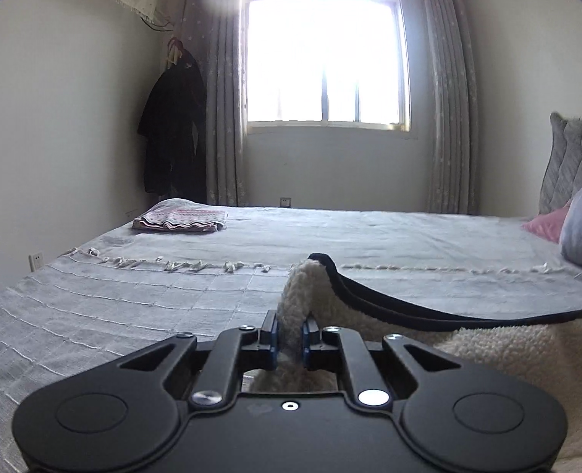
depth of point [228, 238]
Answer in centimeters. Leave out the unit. 77.3
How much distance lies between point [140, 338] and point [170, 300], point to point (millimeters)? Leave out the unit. 113
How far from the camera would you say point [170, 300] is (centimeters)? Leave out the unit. 42.6
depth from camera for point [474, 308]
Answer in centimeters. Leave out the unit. 38.5
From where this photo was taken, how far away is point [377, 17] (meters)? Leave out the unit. 1.865
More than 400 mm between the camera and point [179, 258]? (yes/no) Yes.
